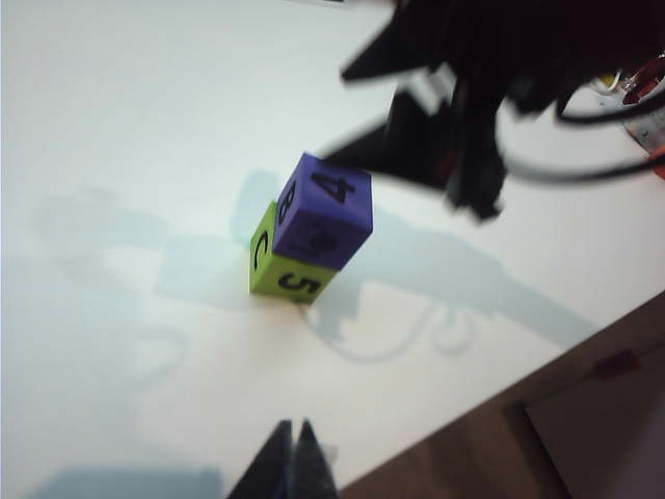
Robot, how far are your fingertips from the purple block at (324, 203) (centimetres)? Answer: 20.3 centimetres
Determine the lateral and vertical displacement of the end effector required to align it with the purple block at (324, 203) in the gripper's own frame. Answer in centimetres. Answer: 0.3 centimetres to the left, 3.4 centimetres down
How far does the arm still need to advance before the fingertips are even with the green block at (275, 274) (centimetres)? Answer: 21.1 centimetres
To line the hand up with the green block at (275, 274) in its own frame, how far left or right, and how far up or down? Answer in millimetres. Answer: 38 millimetres to the left, 93 millimetres down
